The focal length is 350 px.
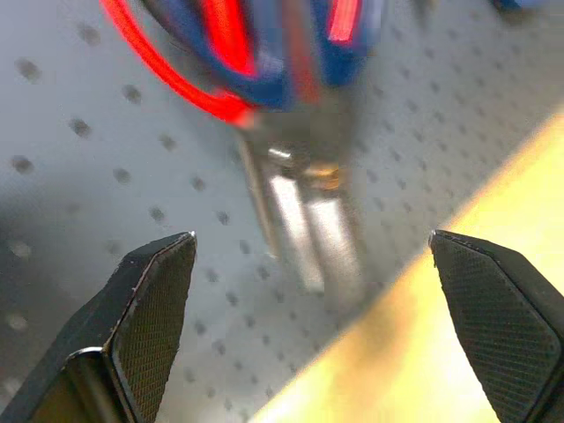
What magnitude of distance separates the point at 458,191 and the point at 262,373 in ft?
0.782

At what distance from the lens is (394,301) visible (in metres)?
0.285

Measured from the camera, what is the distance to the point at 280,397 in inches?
10.74

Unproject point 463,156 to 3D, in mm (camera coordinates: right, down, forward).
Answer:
(161, -51, 302)

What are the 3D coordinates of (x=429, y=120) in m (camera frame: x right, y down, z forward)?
(0.112, -0.071, 0.259)

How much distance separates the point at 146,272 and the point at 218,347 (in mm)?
189

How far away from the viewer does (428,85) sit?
24.3 cm

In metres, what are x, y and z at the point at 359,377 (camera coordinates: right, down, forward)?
(0.059, 0.123, 0.259)

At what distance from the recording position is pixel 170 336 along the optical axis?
0.269 feet

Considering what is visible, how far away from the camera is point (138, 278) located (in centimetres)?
7.0

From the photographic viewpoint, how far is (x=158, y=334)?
0.074 metres

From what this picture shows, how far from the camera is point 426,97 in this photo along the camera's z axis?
0.247 m

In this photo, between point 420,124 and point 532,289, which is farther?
point 420,124

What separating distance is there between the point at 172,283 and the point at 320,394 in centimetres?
22.0

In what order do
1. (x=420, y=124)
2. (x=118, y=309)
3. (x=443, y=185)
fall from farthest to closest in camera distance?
(x=443, y=185)
(x=420, y=124)
(x=118, y=309)

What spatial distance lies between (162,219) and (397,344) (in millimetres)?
199

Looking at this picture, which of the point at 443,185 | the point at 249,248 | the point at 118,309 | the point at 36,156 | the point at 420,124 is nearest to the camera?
the point at 118,309

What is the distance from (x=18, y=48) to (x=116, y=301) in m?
0.118

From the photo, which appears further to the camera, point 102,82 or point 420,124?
point 420,124

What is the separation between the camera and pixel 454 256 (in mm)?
92

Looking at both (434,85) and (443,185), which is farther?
(443,185)

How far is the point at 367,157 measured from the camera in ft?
0.782

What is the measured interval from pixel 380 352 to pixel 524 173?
21.4 cm
